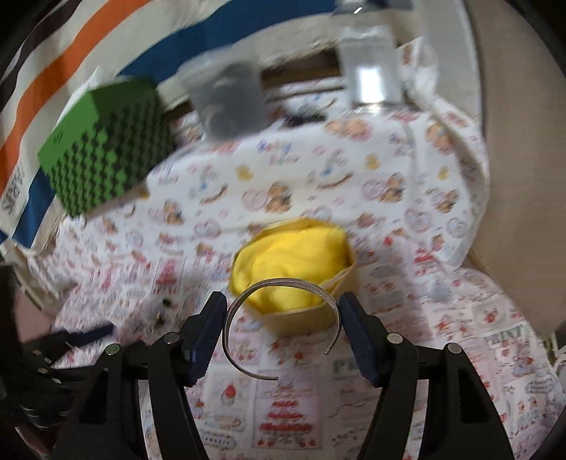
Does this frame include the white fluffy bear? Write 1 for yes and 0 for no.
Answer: 0
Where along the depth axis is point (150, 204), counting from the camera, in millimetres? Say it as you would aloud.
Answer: Two hundred thirty-three millimetres
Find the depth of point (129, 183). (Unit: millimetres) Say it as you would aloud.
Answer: One hundred ninety millimetres
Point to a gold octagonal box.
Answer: (304, 320)
